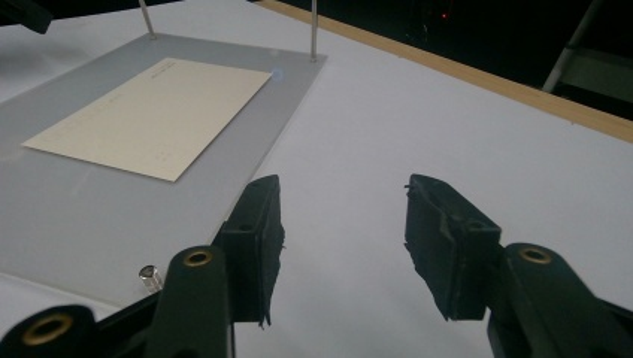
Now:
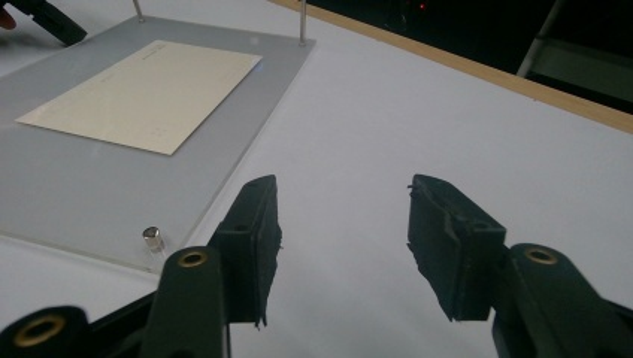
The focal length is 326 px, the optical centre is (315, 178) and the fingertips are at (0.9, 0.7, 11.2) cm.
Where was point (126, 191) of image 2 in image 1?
[125, 223]
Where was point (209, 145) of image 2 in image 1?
[215, 170]
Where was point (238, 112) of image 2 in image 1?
[245, 134]
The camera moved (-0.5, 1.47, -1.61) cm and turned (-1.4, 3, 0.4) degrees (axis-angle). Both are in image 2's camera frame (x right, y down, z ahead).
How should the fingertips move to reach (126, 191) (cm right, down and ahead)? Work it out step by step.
In image 1: (125, 223)
Lens distortion: small
Corrected for the turn = (125, 223) rotated by (1.4, -3, -0.4) degrees = (102, 218)
Disparity in y = 218 - 191 = 27 px
Pixels from centre = 218 - 178 = 40 px
Depth = (focal length * move down - pixels from centre * move ahead) / disparity = (326 * 1.47 - 40 * (-1.61)) / 27 = (479.22 - (-64.4)) / 27 = 543.62 / 27 = 20.1 cm
Right of the camera = (x - centre x) * depth / focal length = (126 - 315) * 20.1 / 326 = -11.7 cm
Down from the camera = (y - centre y) * depth / focal length = (191 - 178) * 20.1 / 326 = 0.8 cm
Offset = (right, down, depth) - fingertips = (-11.7, 0.8, 20.1) - (0.9, 0.7, 11.2) = (-12.6, 0.1, 8.9) cm
Between the fingers? no
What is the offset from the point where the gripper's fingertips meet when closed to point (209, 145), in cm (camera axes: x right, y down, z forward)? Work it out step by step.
In image 1: (215, 170)
Lens distortion: small
Corrected for the turn = (215, 170) rotated by (1.4, -3, -0.4) degrees = (196, 163)
Disparity in y = 163 - 145 = 18 px
Pixels from centre = 163 - 178 = -15 px
Depth = (focal length * move down - pixels from centre * move ahead) / disparity = (326 * 1.47 - (-15) * (-1.61)) / 18 = (479.22 - 24.15) / 18 = 455.07 / 18 = 25.3 cm
Right of the camera = (x - centre x) * depth / focal length = (209 - 315) * 25.3 / 326 = -8.2 cm
Down from the camera = (y - centre y) * depth / focal length = (145 - 178) * 25.3 / 326 = -2.6 cm
Offset = (right, down, depth) - fingertips = (-8.2, -2.6, 25.3) - (0.9, 0.7, 11.2) = (-9.1, -3.3, 14.1) cm
Between the fingers? no
